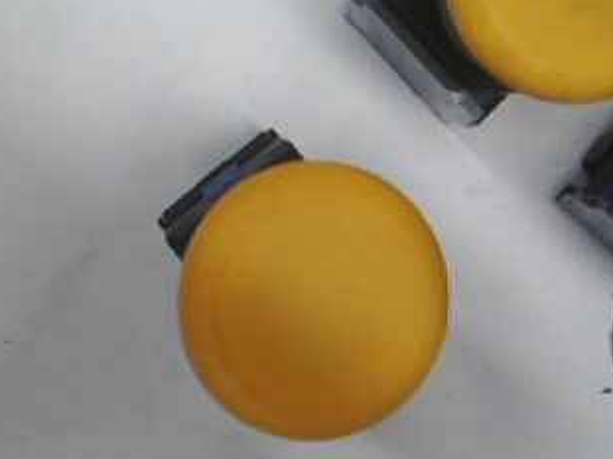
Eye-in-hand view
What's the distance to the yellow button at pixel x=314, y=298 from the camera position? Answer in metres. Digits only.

0.135

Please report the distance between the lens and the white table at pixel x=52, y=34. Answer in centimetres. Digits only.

19.9

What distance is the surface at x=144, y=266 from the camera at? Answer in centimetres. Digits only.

20.6

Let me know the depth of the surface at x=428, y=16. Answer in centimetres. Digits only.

17.8

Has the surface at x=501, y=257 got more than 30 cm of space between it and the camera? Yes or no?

no

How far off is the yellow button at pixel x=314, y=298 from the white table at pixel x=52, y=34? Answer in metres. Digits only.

0.097

